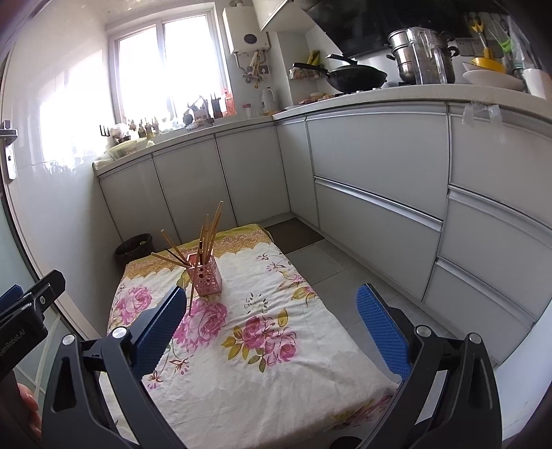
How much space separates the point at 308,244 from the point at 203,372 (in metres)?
1.03

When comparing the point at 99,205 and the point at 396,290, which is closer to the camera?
the point at 396,290

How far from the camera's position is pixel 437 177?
437mm

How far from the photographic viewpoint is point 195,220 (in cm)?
132.3

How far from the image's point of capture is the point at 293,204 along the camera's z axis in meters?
1.48

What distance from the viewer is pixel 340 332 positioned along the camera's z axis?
37.1cm

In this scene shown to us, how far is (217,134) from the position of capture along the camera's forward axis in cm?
118.2

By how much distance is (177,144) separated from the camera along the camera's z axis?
111.0 cm

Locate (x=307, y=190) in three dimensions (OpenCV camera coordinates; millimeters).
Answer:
(206, -222, 1211)

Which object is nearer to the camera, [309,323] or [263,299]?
[309,323]

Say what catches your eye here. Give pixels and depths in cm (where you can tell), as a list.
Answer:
- wok (355, 78): 75.6 cm
- black waste bin (135, 247)
- floral cloth (262, 373): 32.4 cm
- pink perforated utensil holder (204, 278): 53.3 cm

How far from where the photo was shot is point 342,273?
99.0cm

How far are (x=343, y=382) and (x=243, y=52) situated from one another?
2150mm

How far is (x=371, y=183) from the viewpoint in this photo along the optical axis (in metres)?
0.71

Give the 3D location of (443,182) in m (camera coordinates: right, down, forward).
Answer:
(0.456, -0.124, 0.423)

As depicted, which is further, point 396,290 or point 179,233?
point 179,233

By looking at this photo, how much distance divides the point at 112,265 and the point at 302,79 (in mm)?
1894

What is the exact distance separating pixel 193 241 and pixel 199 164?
589 mm
